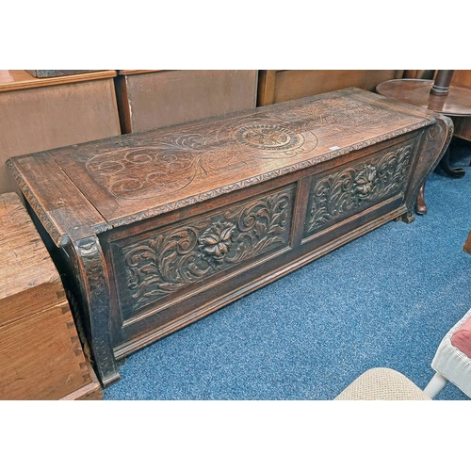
Query: Can I get the width of the carved corner stile at (x=95, y=305) in metres? Number only.
Result: 0.07
Query: Work out how far the carved molding edge at (x=263, y=177) is from the camera's viewpoint. Use metres. Number only.
Result: 2.03
Query: I want to know how far the carved lid top is from the camera. Use metres. Number only.
Result: 2.16
